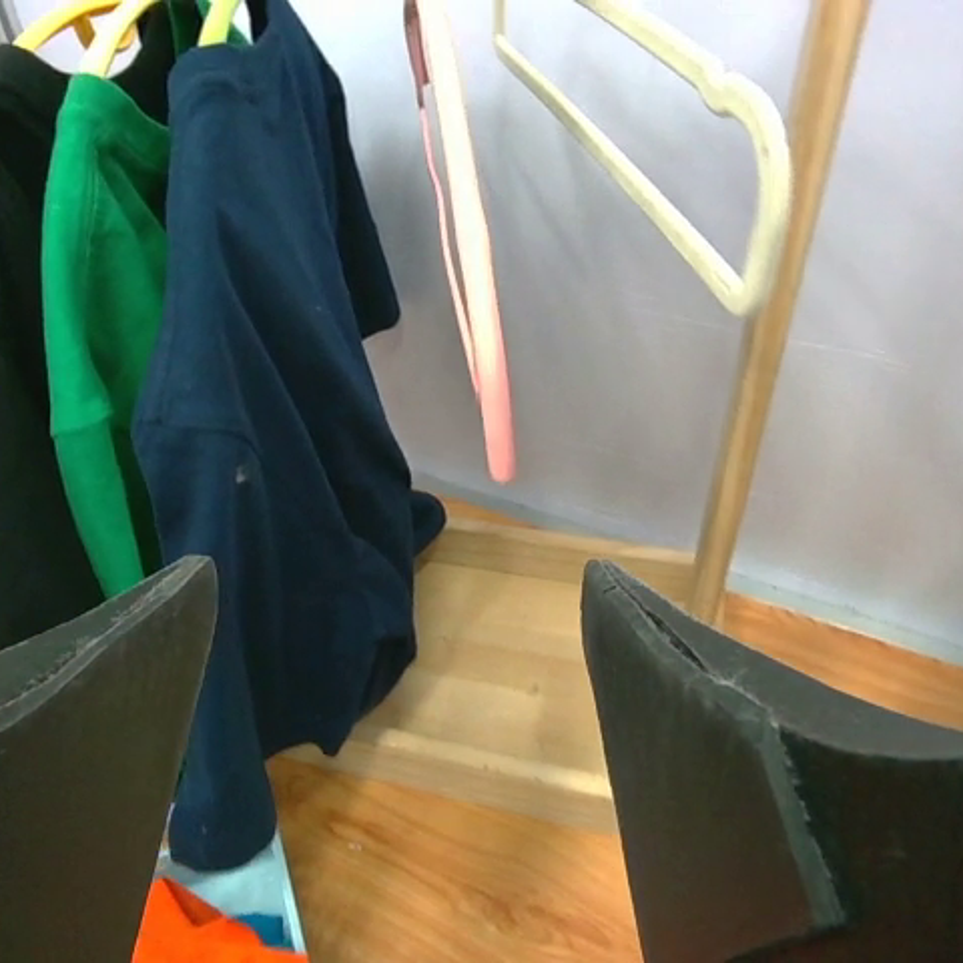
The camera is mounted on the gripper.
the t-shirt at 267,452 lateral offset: left: 0.06 meters
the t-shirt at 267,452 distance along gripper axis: 0.14 meters
